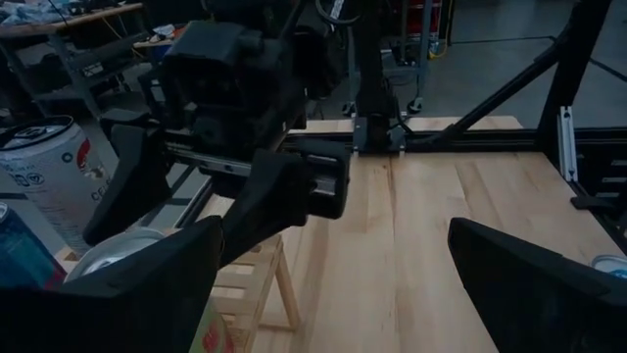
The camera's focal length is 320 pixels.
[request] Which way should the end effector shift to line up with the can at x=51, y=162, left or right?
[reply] Left.
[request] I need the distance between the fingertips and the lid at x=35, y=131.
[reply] 0.270 metres.
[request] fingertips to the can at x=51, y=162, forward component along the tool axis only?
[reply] 0.121 metres.
